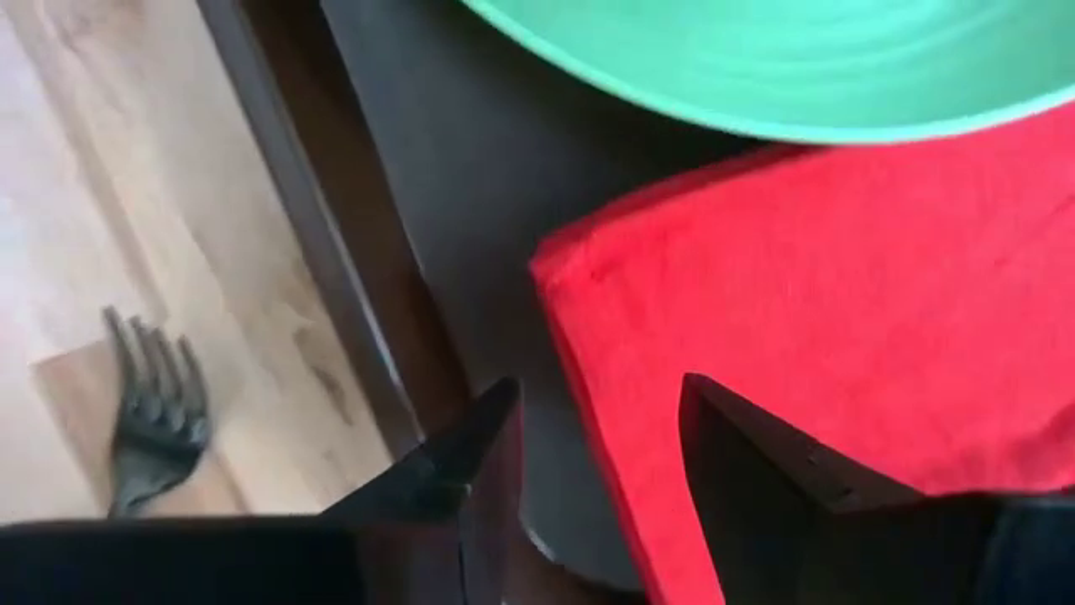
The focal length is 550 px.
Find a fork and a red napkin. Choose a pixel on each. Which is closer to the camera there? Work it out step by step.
Fork: at (162, 419), depth ≈ 16.5 cm
Red napkin: at (845, 278), depth ≈ 13.9 cm
Compare the depths: 13.9 < 16.5
Answer: red napkin
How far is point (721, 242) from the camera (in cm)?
13.1
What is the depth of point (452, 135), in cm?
15.2
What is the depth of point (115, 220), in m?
0.16
